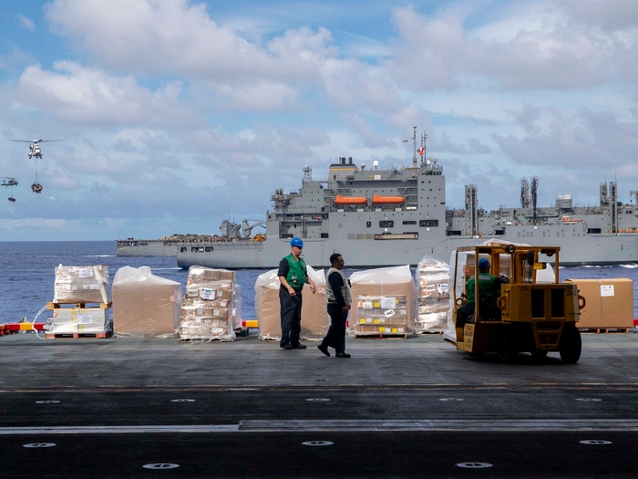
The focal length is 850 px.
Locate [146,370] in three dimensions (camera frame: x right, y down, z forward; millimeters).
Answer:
(-2689, 2047, 13462)

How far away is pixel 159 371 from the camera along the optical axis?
43.8 ft

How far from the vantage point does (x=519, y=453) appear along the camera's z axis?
285 inches

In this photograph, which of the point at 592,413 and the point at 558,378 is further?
the point at 558,378

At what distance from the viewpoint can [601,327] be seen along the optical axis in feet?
65.6

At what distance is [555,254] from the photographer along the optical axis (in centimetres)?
1564

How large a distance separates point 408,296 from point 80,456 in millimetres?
12501

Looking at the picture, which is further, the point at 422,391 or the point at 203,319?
the point at 203,319

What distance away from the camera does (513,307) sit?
45.1 ft

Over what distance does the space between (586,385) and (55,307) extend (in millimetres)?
12538

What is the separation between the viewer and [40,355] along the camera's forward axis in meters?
15.7

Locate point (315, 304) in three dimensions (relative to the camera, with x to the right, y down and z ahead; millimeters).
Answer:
(-65, 1387, 18320)

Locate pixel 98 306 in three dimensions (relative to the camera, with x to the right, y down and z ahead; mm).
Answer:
(-5137, 1555, 20202)

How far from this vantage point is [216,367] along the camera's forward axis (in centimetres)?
1391

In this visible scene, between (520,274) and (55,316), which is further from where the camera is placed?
(55,316)

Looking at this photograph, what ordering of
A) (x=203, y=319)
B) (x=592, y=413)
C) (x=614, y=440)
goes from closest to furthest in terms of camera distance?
1. (x=614, y=440)
2. (x=592, y=413)
3. (x=203, y=319)

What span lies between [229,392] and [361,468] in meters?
4.70

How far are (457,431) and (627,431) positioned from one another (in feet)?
5.49

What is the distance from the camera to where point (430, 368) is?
44.6 ft

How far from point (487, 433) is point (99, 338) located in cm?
1284

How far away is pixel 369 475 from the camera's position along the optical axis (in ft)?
21.3

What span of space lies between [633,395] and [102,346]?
1080cm

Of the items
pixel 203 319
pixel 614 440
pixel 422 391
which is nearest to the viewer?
pixel 614 440
